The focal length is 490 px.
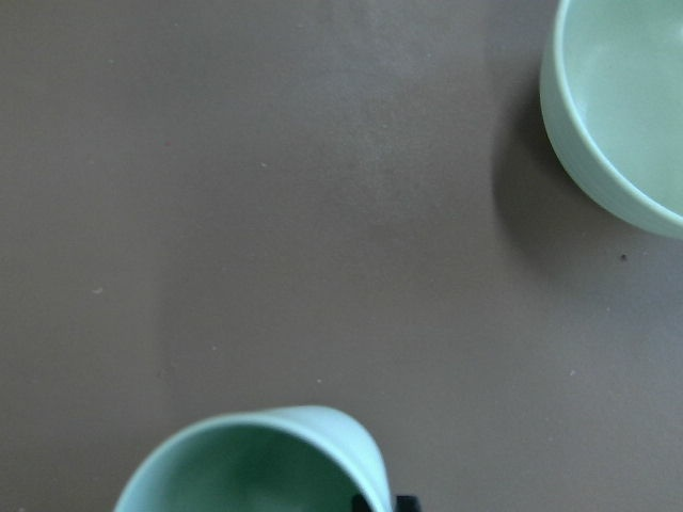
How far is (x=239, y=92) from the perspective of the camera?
234 mm

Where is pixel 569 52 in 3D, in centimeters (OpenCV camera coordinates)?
(9.4, -8.4, 20.4)

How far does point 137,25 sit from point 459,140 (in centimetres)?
16.5

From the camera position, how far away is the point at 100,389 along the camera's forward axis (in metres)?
0.211

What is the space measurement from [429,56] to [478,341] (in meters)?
0.138

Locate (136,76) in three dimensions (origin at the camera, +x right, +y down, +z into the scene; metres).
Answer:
(-0.098, -0.084, 0.233)

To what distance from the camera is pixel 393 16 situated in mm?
243

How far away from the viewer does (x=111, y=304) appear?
21.7 cm

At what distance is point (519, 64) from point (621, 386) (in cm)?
15.8

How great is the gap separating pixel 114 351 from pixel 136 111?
11.0 centimetres

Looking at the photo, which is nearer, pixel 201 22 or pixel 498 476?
pixel 498 476

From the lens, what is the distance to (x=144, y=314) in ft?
0.712

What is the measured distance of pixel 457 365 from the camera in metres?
0.218

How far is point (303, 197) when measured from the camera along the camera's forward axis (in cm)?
22.7

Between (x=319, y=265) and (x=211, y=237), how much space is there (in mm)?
50

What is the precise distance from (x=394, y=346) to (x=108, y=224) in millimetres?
139

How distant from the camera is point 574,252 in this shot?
0.228m

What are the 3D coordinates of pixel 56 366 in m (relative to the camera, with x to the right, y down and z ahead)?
(-0.124, 0.048, 0.212)

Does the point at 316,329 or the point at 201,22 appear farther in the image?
the point at 201,22

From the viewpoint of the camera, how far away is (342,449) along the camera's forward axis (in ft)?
0.668
